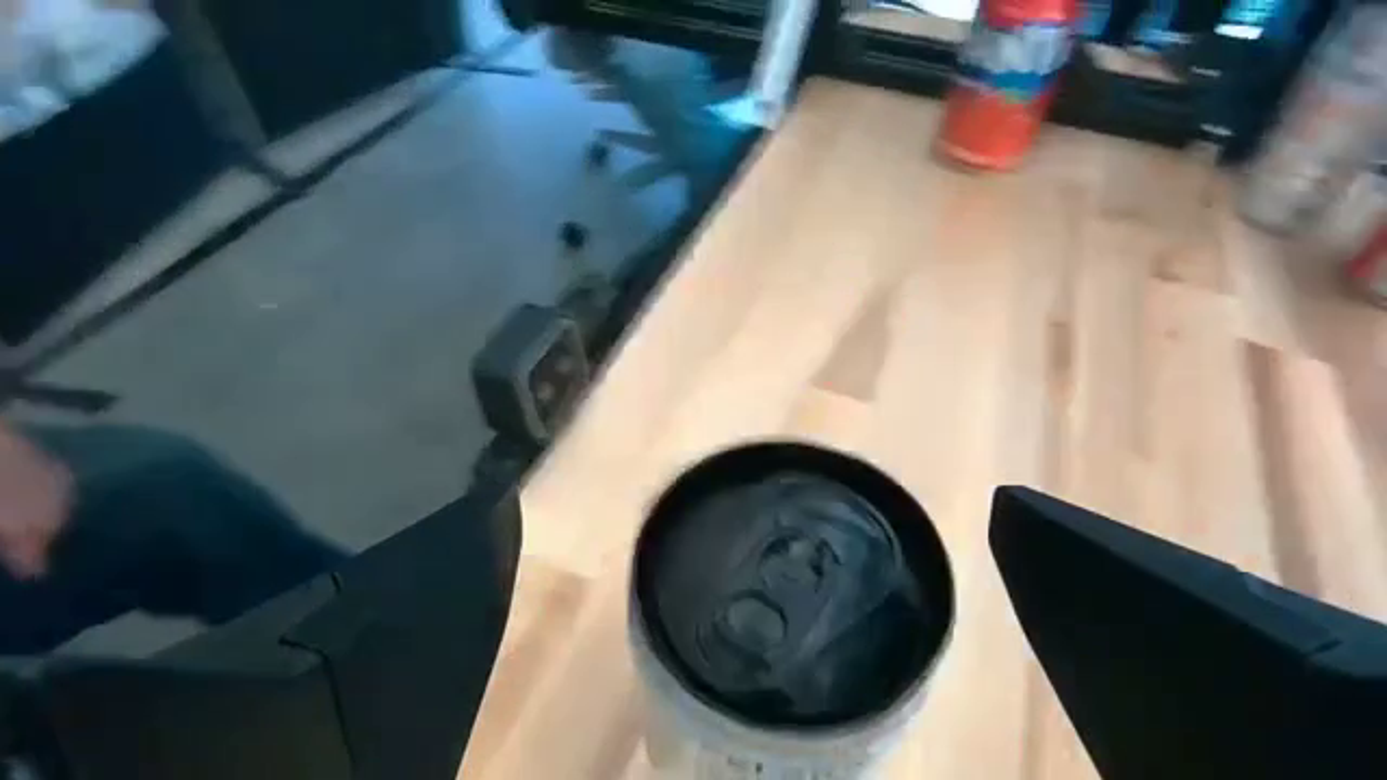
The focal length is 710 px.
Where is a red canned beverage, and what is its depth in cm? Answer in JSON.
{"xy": [1013, 55], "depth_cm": 43.7}
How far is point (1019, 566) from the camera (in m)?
0.10
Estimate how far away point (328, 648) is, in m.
0.06
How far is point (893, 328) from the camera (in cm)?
39.4
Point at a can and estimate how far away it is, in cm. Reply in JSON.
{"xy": [1323, 139], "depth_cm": 42.1}
